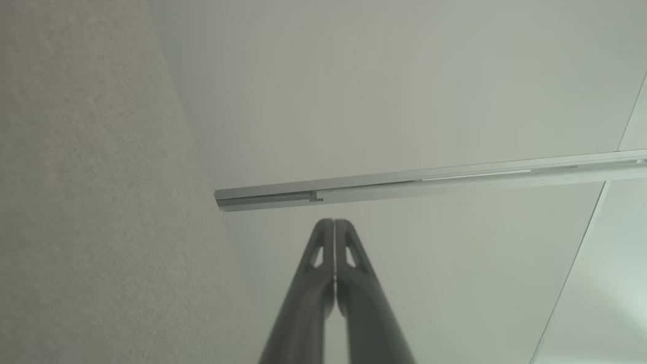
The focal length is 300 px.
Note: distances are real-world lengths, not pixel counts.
the spot at x=84, y=152–the spot at x=73, y=360 distance:
12.8 centimeters.
the spot at x=102, y=21 depth (from camera):
23.7 centimeters.
the spot at x=431, y=117 camera range:
62.7 centimeters.
more distant: the spot at x=84, y=152 or the spot at x=250, y=89:
The spot at x=250, y=89.
the spot at x=73, y=360 observed depth:
17.5 centimeters.
farther item, the spot at x=135, y=285 vs the spot at x=46, y=303:
The spot at x=135, y=285.
